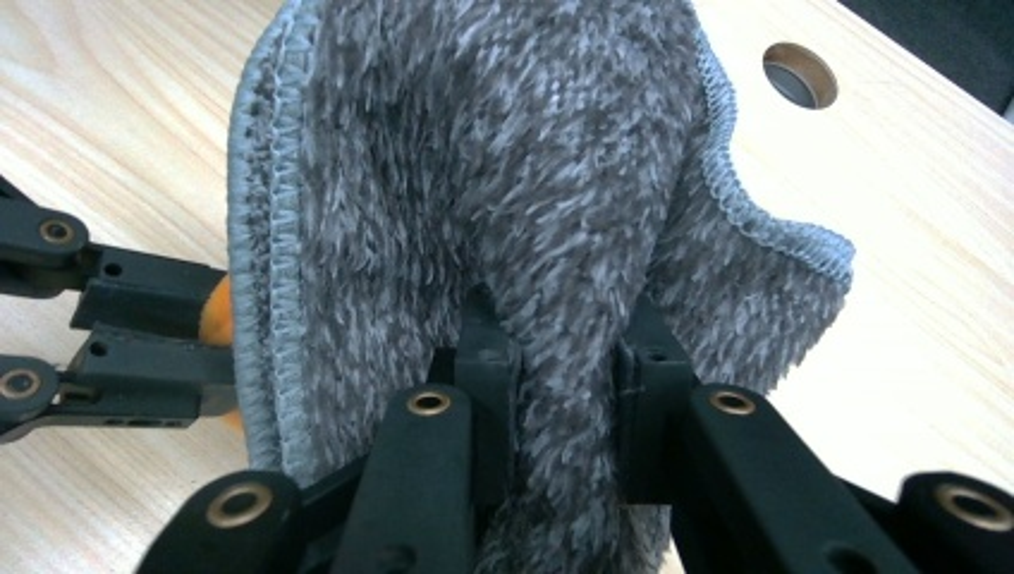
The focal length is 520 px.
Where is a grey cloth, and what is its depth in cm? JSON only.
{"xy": [501, 204], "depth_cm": 8.1}
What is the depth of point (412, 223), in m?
0.089
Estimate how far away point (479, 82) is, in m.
0.080
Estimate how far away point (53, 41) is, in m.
0.216
